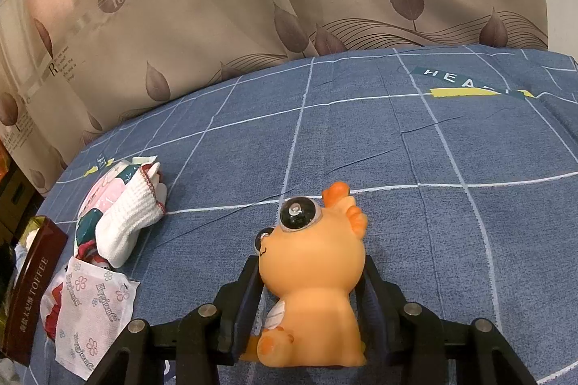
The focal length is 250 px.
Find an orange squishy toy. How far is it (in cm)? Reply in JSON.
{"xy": [311, 280], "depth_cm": 8.6}
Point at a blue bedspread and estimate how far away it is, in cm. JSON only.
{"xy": [452, 175], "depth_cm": 14.3}
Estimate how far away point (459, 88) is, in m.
0.206
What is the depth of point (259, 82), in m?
0.325
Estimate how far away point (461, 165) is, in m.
0.147
